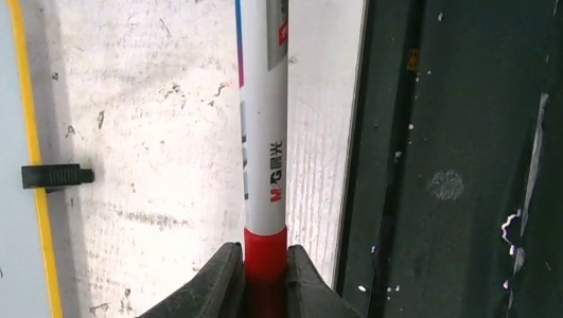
1. Give an estimate of the distance between the point at (441, 247) and the point at (559, 283).
(a) 12.4 cm
(b) 26.5 cm
(c) 5.8 cm
(c)
2. Find the depth of the point at (532, 295).
(a) 22.2 cm
(b) 9.2 cm
(c) 14.3 cm
(d) 5.9 cm
(a)
3. Find the depth of the point at (434, 311).
(a) 6.4 cm
(b) 15.3 cm
(c) 9.9 cm
(d) 23.5 cm
(d)
4. Find the depth of the point at (441, 247).
(a) 23.6 cm
(b) 8.0 cm
(c) 13.7 cm
(d) 4.7 cm
(a)
5. ok so the point at (146, 276) and the point at (559, 283), which one is further away from the camera in this shot
(a) the point at (559, 283)
(b) the point at (146, 276)
(b)
6. i need the depth for the point at (205, 42)
(a) 6.3 cm
(b) 27.4 cm
(c) 10.3 cm
(d) 16.8 cm
(b)
